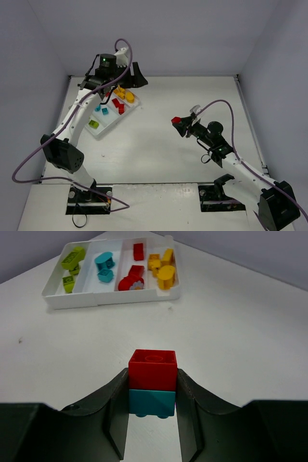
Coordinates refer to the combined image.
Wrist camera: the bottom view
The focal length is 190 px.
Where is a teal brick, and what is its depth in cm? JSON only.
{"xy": [151, 401], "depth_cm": 12.9}
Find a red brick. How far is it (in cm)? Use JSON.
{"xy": [153, 368], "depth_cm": 12.4}
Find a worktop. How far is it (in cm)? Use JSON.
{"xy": [250, 341], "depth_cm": 37.7}
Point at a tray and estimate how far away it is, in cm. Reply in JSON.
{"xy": [111, 299], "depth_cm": 46.4}
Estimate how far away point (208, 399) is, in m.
0.083
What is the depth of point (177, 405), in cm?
12.4
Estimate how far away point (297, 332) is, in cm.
38.1
